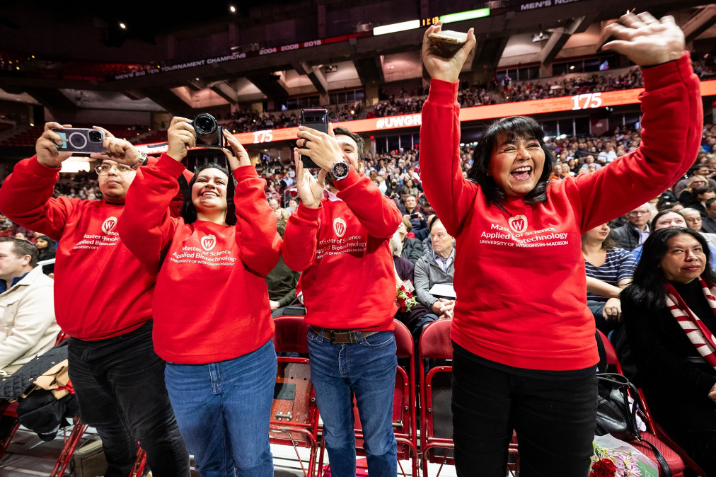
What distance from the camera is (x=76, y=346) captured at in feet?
5.13

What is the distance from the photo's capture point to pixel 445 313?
2471mm

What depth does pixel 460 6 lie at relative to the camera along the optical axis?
15.8 meters

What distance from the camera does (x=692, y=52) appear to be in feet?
49.5

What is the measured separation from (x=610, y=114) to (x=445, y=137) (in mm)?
20124

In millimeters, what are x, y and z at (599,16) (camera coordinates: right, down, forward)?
(10769, -9878, 14298)

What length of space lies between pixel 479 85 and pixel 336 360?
2006 cm

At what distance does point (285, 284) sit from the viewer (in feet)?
10.7

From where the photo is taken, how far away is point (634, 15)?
0.94 m

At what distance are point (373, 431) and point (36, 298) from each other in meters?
2.62

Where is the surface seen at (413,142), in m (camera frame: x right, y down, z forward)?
(3.16, -5.44, 18.19)

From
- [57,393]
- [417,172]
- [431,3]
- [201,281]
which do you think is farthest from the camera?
[431,3]

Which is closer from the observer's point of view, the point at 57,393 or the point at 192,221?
the point at 192,221

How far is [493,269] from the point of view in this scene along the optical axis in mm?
1050

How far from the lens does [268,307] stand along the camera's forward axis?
1.49 metres

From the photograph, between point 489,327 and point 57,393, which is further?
point 57,393

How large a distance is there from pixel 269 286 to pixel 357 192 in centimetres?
236

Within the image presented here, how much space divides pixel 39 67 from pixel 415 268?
26861 mm

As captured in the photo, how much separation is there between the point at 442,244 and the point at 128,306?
2390mm

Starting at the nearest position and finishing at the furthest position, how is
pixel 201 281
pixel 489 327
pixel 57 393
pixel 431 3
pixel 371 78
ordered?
1. pixel 489 327
2. pixel 201 281
3. pixel 57 393
4. pixel 431 3
5. pixel 371 78

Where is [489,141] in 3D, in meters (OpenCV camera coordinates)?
(0.48, -0.36, 1.17)

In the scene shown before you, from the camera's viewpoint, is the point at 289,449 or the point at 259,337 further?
the point at 289,449

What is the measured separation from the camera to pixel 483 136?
1.20 m
